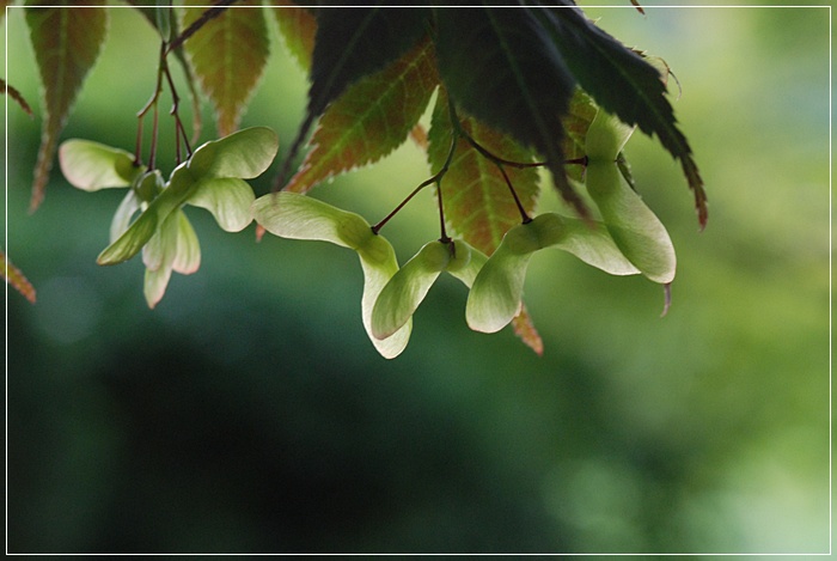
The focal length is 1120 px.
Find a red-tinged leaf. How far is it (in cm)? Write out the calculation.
Location: (480, 180)
Edges: (443, 91), (502, 236)
Apparent span = sqrt((502 - 443)^2 + (236 - 91)^2) = 157 px
Physical span ≈ 3.3 cm
Distance = focal length * physical span / apparent span = 1120 * 3.3 / 157 = 23.5 cm
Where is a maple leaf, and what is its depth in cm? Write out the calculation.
Location: (370, 119)
Edges: (288, 190), (434, 59)
Apparent span = sqrt((434 - 288)^2 + (190 - 59)^2) = 196 px
Physical span ≈ 4.1 cm
Distance = focal length * physical span / apparent span = 1120 * 4.1 / 196 = 23.4 cm
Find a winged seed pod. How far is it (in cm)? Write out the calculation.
Location: (518, 255)
Edges: (465, 306), (604, 227)
Apparent span = sqrt((604 - 465)^2 + (306 - 227)^2) = 160 px
Physical span ≈ 3.2 cm
Distance = focal length * physical span / apparent span = 1120 * 3.2 / 160 = 22.4 cm
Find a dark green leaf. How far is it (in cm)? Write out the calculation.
Location: (353, 54)
Edges: (276, 186), (393, 8)
Apparent span = sqrt((393 - 276)^2 + (186 - 8)^2) = 213 px
Physical span ≈ 3.5 cm
Distance = focal length * physical span / apparent span = 1120 * 3.5 / 213 = 18.4 cm
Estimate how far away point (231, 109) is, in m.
0.29
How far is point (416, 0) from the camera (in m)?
0.20
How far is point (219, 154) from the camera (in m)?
0.23
